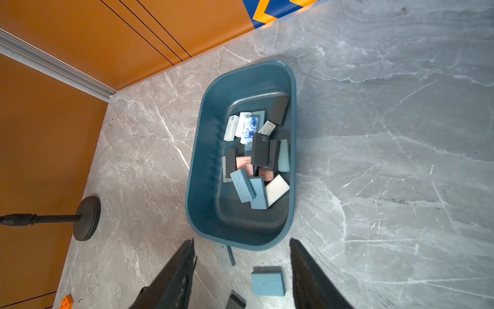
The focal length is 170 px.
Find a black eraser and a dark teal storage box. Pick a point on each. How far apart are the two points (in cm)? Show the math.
Black eraser: pixel (280, 105), depth ≈ 29.1 cm
Dark teal storage box: pixel (225, 220), depth ≈ 29.2 cm
Offset across the image ≈ 20.3 cm
Depth offset = 29.2 − 29.1 = 0.1 cm
Straight-line distance = √(offset across the image² + depth offset²) = √(20.3² + 0.1²) = 20.3 cm
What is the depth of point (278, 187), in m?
0.254
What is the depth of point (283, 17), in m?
0.359
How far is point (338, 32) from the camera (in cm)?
28.9
